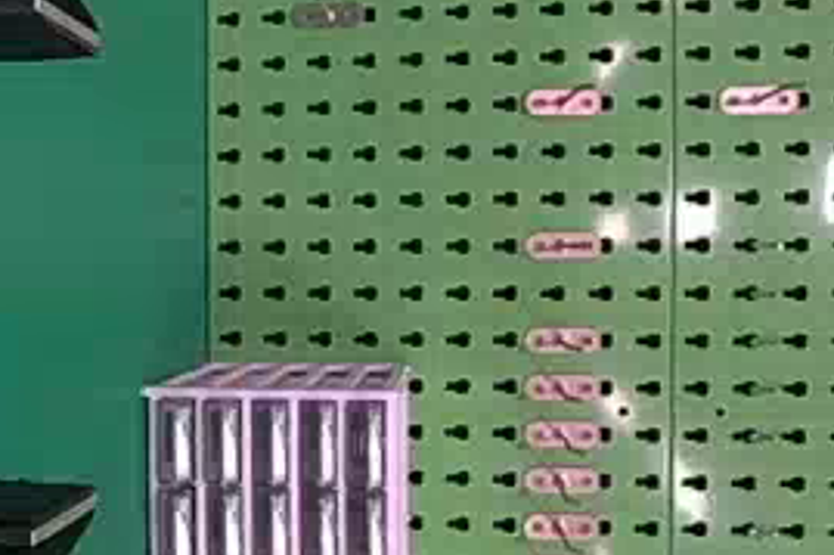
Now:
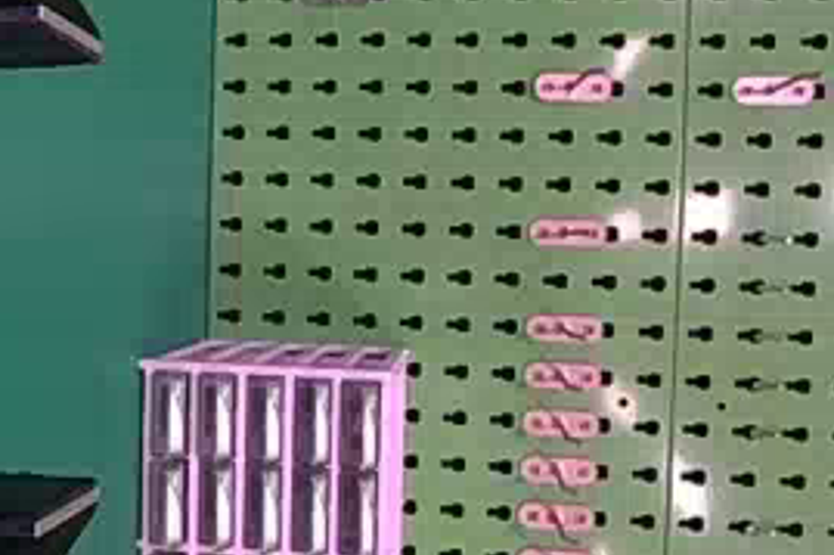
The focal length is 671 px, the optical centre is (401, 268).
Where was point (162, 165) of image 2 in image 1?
[161, 193]
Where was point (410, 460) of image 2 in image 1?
[415, 476]
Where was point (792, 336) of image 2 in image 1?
[786, 340]
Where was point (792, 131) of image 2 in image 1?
[779, 139]
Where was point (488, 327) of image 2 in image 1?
[488, 341]
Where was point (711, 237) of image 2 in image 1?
[704, 245]
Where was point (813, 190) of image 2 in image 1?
[802, 197]
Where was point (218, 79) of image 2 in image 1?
[212, 103]
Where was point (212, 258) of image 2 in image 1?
[211, 283]
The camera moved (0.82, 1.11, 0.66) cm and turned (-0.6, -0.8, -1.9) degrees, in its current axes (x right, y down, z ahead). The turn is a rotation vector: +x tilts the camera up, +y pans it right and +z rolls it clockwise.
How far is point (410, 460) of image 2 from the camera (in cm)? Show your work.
Match in image 1: (415, 476)
Lens distortion: small
With the camera's turn undone = (415, 476) rotated by (0.6, 0.8, 1.9) degrees = (418, 469)
Shift in y = 469 − 460 = 9 px, too small to triangulate
Estimated depth ≈ 73.9 cm
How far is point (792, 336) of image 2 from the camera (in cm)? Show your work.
Match in image 1: (786, 340)
Lens distortion: small
With the camera's turn undone = (786, 340) rotated by (0.6, 0.8, 1.9) degrees = (796, 346)
Shift in y = 346 − 336 = 10 px
Pixels from centre = 346 − 268 = 78 px
Depth = (focal length × move down − pixels from centre × move ahead) ÷ shift = (671 × 1.11 − 78 × 0.66) ÷ 10 = (744.81 − 51.48) ÷ 10 = 693.33 ÷ 10 = 69.3 cm
